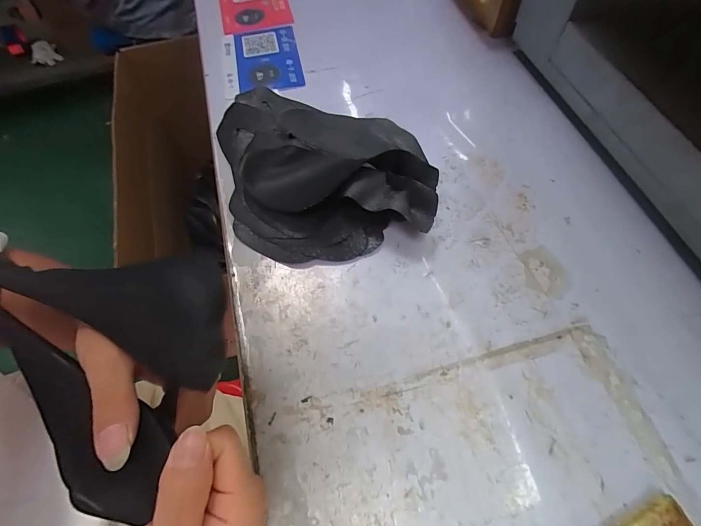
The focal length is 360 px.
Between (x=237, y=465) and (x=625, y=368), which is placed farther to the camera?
(x=625, y=368)

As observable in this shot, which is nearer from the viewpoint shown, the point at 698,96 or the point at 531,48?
the point at 698,96

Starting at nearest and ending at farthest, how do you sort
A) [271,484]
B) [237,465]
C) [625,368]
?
[237,465] < [271,484] < [625,368]

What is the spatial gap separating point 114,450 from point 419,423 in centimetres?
22.8

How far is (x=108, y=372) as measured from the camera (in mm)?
220

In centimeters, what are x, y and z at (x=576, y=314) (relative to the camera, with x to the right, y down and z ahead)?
(22.5, 5.1, 35.4)

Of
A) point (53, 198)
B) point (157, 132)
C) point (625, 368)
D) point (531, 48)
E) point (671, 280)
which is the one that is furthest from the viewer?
point (53, 198)

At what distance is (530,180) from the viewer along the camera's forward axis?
425mm

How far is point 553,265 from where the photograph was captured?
1.243 feet

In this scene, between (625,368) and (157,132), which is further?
(157,132)

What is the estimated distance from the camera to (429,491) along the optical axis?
29.1 centimetres

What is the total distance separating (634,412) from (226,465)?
0.338 meters

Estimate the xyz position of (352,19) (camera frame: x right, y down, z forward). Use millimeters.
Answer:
(6, -601, 878)

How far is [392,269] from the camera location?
1.276 ft

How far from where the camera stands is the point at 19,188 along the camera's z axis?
1760mm

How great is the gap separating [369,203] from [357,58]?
2.746 ft

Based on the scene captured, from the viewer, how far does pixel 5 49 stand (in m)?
1.825

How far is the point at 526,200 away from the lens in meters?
0.417

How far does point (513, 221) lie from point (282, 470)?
0.348 metres

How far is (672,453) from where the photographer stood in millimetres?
296

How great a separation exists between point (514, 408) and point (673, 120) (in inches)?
12.39

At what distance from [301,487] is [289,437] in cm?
4.0

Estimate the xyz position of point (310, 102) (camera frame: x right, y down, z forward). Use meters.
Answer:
(-0.059, -0.236, 0.523)
